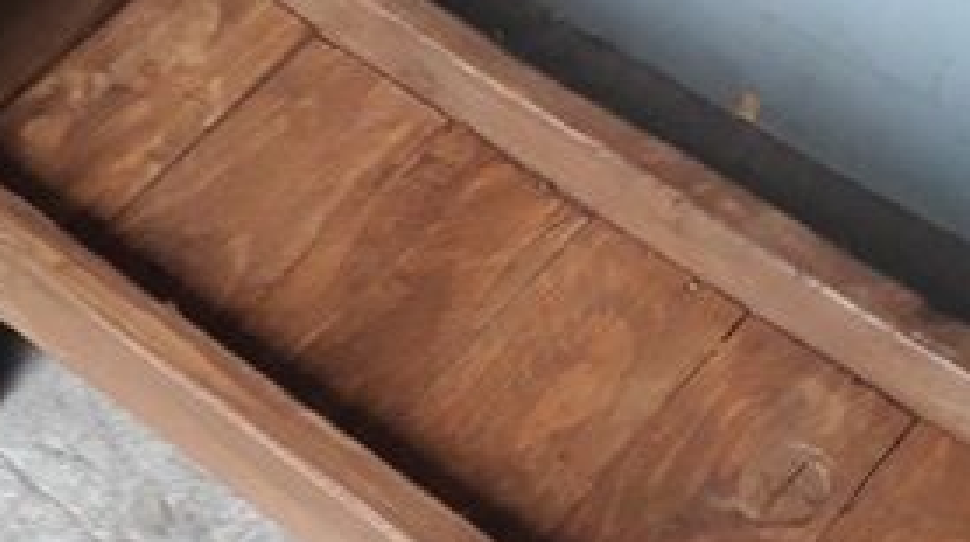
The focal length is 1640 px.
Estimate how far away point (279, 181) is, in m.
1.046
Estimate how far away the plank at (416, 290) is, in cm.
102.2
